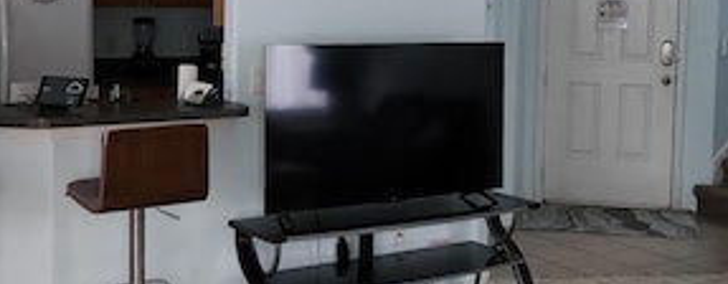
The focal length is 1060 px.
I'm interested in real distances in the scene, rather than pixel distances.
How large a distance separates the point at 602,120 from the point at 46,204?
4.04 meters

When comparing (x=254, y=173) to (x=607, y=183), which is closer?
(x=254, y=173)

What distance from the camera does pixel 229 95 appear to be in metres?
4.38

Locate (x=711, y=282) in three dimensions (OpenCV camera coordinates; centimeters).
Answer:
(176, 72, 529)

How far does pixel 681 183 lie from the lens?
692 centimetres

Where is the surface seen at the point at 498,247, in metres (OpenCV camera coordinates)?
(0.60, 0.46, 4.69)

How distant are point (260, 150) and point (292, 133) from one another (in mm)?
381

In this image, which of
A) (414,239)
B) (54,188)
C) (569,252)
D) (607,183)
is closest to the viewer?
(54,188)

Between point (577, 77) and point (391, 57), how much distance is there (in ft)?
10.0

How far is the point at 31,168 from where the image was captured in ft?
13.4

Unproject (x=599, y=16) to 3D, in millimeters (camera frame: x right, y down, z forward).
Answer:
(1565, -831, 6904)

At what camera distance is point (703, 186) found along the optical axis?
681 cm

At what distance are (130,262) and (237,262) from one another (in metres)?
0.65

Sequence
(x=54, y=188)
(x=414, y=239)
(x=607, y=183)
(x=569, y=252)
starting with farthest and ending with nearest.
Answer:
(x=607, y=183) > (x=569, y=252) > (x=414, y=239) > (x=54, y=188)

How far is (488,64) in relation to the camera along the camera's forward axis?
14.7ft

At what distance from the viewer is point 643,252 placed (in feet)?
19.4

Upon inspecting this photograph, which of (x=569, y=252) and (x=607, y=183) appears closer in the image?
(x=569, y=252)

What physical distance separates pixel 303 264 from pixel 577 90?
309 centimetres

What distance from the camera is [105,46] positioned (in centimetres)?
743

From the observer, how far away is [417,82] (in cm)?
432

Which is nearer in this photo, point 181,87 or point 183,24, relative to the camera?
point 181,87

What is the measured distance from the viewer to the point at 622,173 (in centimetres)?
704

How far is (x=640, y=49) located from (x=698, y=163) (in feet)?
2.80
